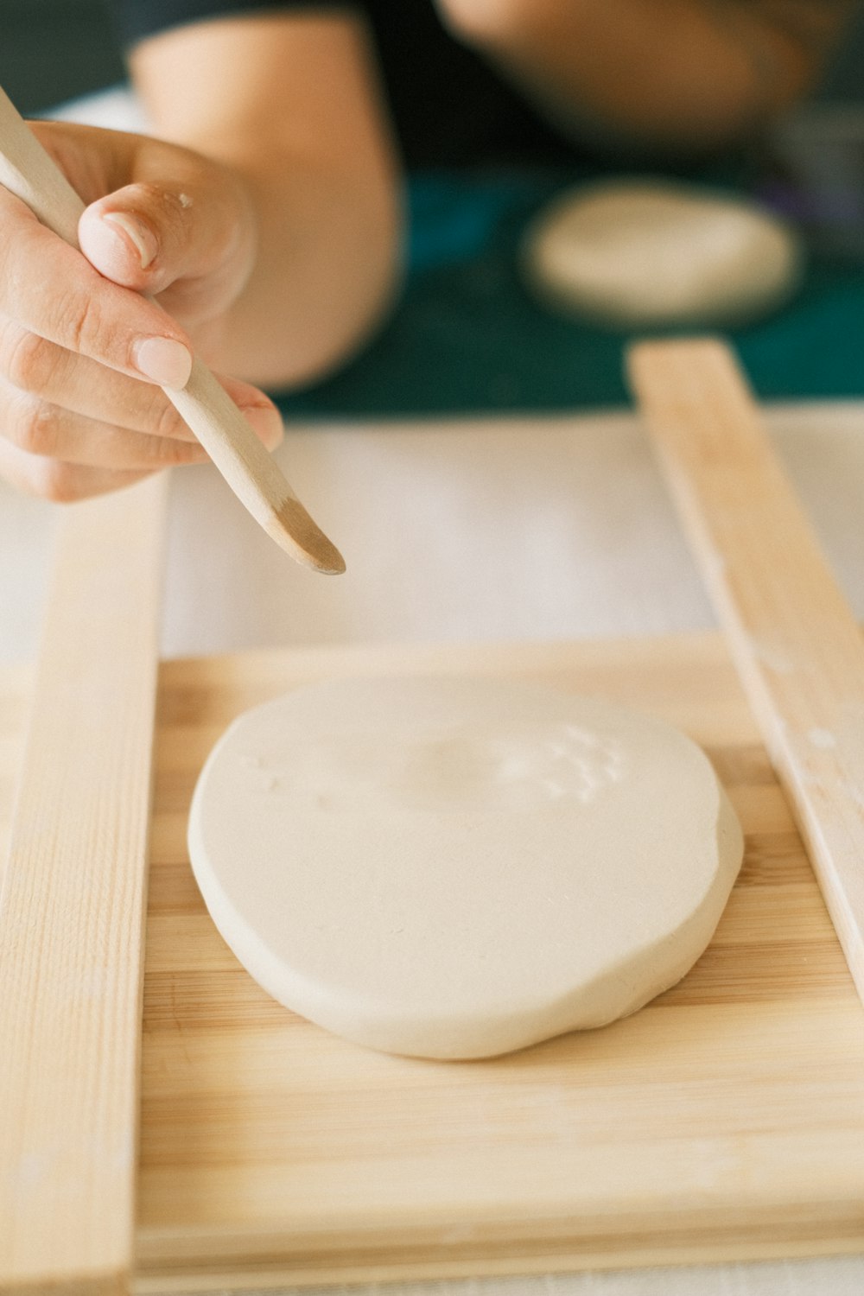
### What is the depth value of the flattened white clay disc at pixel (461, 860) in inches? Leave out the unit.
17.7

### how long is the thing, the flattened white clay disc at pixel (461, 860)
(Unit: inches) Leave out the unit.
5.3

